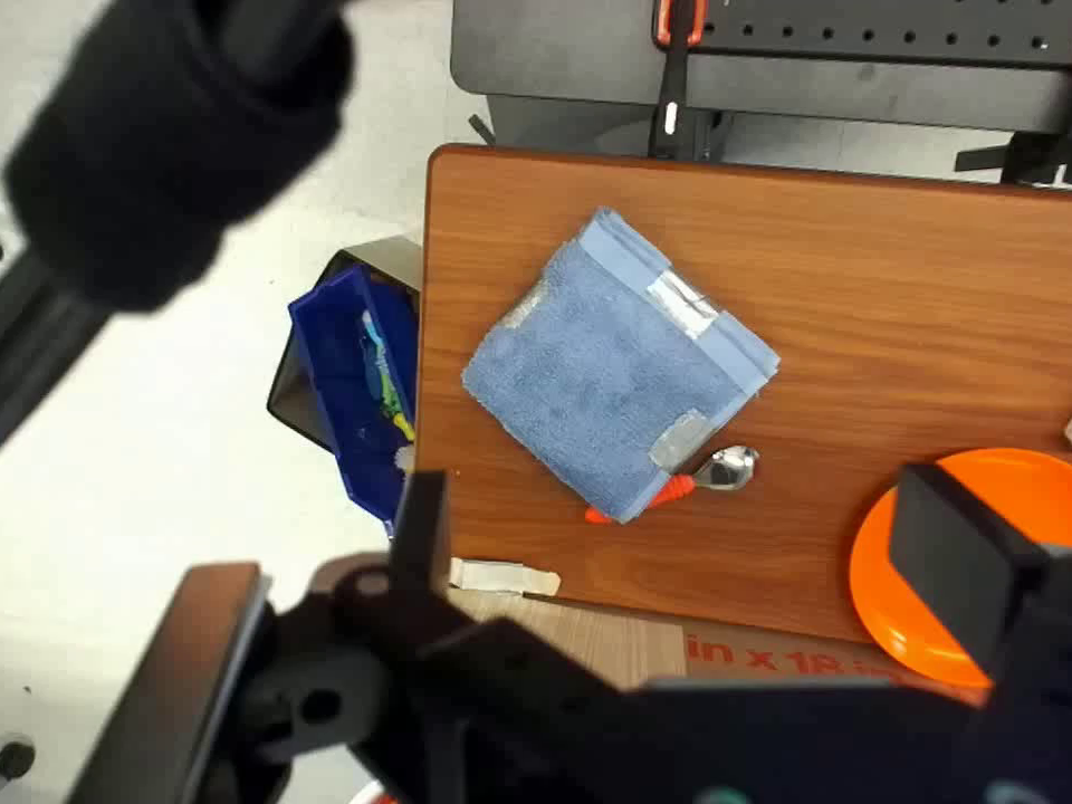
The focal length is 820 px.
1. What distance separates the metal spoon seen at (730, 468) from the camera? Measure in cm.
Somewhere near 59.6cm.
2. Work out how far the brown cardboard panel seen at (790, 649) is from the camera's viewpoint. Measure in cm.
Roughly 61.3cm.
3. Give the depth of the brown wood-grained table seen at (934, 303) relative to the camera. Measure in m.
It's about 0.554m away.
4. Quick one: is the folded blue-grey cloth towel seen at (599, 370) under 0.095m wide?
No
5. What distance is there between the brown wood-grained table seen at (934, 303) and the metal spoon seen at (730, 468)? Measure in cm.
My estimate is 17.7cm.
